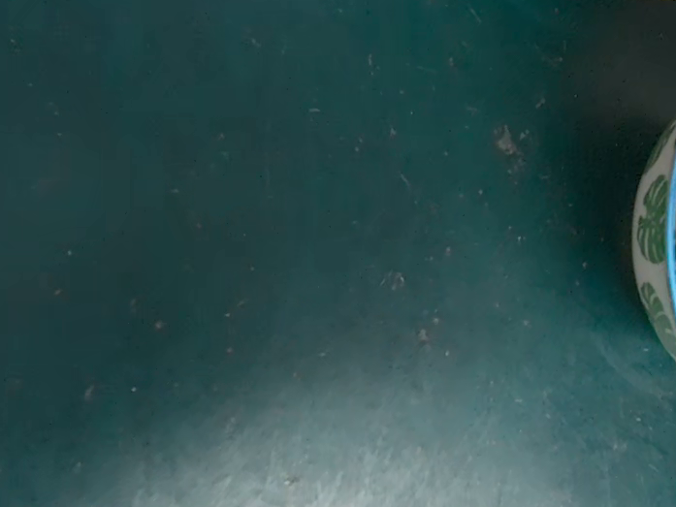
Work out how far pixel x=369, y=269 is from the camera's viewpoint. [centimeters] 17.9 cm
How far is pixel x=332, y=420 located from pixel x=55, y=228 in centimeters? 7.6 cm
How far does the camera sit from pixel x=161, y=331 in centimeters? 16.8 cm
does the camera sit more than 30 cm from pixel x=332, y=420 nope
